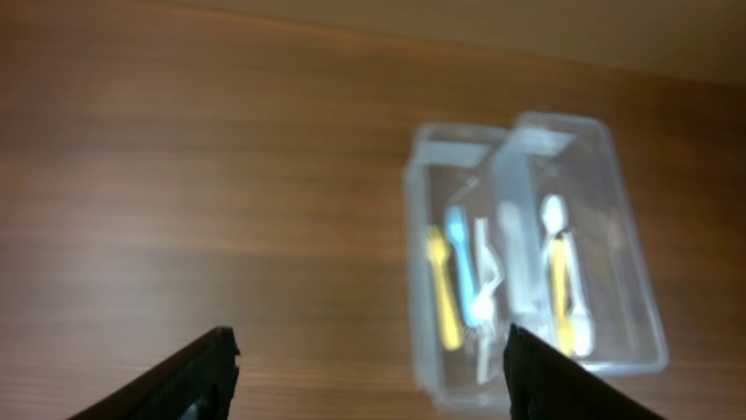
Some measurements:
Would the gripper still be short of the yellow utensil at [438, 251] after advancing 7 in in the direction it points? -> Yes.
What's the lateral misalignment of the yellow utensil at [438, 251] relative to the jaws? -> 3.4 in right.
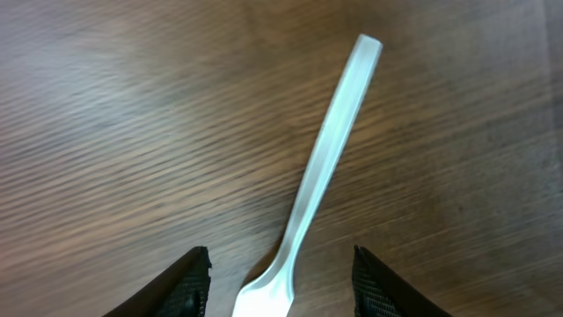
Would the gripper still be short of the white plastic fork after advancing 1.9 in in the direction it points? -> No.
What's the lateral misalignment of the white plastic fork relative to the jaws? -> 0.3 in left.
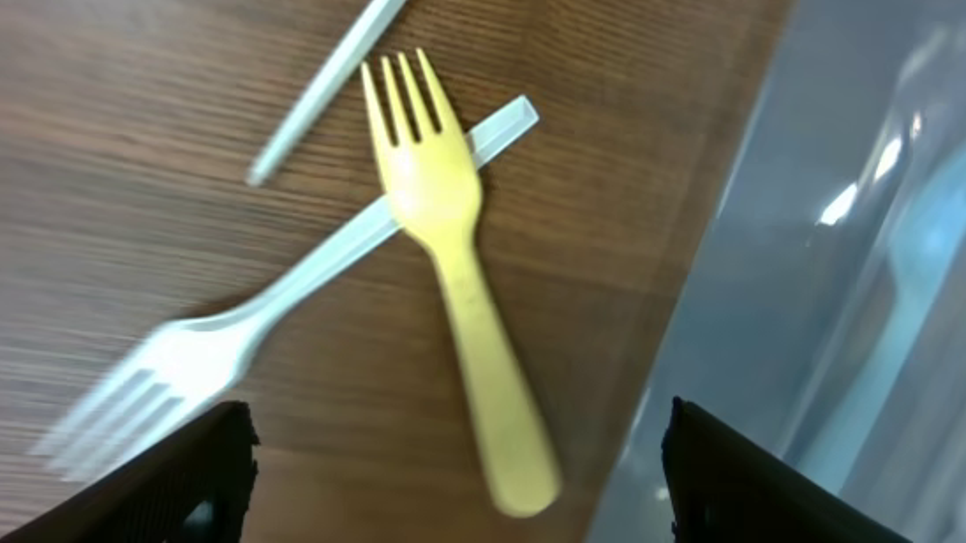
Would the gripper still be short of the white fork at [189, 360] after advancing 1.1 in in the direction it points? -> Yes.
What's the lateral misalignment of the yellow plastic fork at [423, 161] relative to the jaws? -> 0.4 in left.
